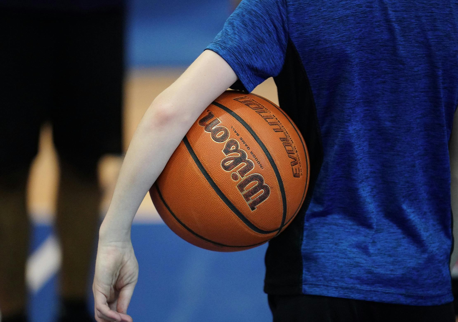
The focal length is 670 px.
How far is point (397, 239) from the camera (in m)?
0.969
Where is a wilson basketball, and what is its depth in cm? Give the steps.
Pixel: (235, 176)
Edge pixels: (184, 239), (283, 111)
Size in the image = √((283 − 184)² + (239 − 111)²) = 162 px
Actual size ≈ 23.8 cm
Distance = focal length × actual size ÷ size in the image = 670 × 23.8 ÷ 162 = 98.4 cm
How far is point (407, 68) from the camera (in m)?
0.956
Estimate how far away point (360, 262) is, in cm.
95.3
